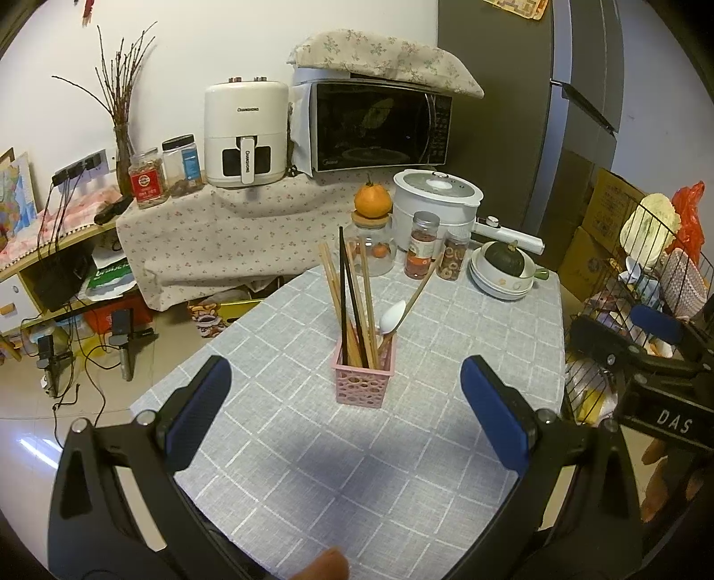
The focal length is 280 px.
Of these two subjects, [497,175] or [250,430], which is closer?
[250,430]

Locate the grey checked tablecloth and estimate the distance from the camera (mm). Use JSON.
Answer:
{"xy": [312, 468], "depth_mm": 298}

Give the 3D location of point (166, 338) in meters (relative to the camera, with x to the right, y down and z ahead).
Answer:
(-0.589, 0.188, 0.753)

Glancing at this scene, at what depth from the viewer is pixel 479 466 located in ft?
0.94

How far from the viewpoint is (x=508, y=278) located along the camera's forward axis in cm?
51.8

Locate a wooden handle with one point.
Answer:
[409,305]

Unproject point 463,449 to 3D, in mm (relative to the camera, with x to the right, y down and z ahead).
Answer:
(169, 240, 312)

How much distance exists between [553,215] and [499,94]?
0.45 metres

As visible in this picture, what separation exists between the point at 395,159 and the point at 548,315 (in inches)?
23.21

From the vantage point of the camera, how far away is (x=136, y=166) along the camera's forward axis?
1.631ft

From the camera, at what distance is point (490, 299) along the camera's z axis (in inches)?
22.24

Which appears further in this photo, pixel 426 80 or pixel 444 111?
pixel 444 111

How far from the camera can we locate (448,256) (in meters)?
0.59

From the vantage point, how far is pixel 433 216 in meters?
0.55

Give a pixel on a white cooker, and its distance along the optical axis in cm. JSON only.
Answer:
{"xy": [435, 205], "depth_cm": 56.8}

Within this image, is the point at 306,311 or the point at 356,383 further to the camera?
the point at 306,311

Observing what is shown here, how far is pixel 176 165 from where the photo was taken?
56.8 cm

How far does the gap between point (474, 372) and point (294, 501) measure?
1.016 ft

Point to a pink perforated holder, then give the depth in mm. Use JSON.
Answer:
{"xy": [364, 379], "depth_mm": 329}

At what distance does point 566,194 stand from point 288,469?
1084 mm

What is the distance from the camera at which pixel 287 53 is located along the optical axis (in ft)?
2.18

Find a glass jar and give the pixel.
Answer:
(370, 249)
